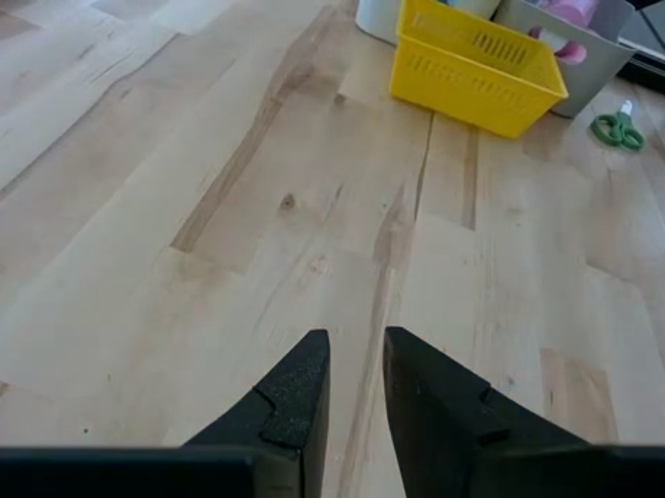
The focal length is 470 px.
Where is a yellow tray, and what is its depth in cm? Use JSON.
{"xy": [475, 71], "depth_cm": 38.2}
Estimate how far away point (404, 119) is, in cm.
40.0
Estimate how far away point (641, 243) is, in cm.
37.6
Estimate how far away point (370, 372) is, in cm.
23.5
